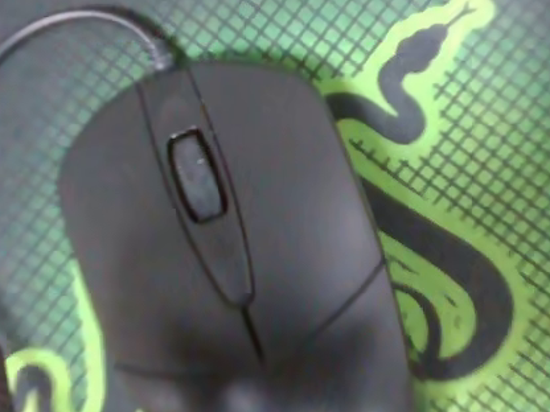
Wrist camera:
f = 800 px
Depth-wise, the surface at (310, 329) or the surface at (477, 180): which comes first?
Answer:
the surface at (310, 329)
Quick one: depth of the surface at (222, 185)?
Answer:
15.6 cm
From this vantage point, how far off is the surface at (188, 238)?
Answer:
15.4 cm
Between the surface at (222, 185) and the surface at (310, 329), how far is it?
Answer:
3.2 cm
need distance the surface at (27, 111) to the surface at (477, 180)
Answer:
10.1 cm
